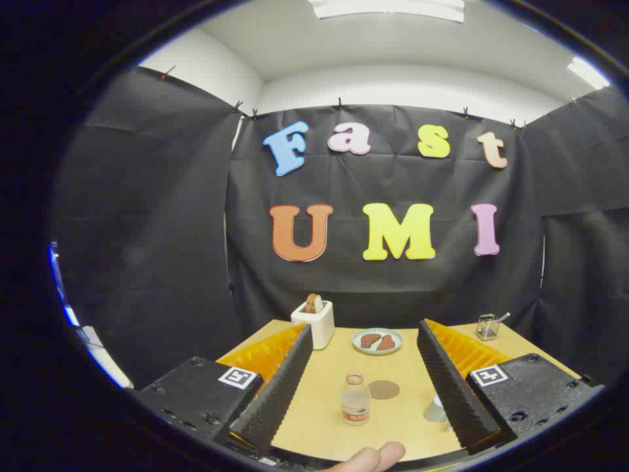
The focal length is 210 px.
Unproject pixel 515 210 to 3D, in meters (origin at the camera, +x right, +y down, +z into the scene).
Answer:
(1.073, -0.180, 0.779)

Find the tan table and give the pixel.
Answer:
[324,426]

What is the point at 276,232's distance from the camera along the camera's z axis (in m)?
1.089

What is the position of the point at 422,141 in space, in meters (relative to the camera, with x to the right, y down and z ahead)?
(0.557, -0.605, 0.960)

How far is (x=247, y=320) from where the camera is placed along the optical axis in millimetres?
1089

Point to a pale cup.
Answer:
(436, 409)

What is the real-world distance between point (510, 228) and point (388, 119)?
38.89 inches

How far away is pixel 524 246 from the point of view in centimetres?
74.2

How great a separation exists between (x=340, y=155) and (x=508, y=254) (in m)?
1.089

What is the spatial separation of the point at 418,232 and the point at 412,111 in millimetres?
854

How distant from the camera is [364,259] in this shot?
966 mm

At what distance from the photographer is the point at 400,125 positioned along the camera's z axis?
0.995m

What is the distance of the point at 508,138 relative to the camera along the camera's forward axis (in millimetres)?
799

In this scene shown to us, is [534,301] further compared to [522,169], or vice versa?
[522,169]

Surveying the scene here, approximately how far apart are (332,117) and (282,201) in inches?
25.83

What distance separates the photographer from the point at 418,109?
0.977 meters

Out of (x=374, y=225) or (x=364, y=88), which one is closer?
(x=374, y=225)

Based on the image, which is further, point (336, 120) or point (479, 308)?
point (336, 120)

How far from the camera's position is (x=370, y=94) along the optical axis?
1085 mm

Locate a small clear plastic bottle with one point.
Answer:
(355, 398)

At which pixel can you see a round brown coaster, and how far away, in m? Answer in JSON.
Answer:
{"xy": [384, 389], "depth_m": 0.411}
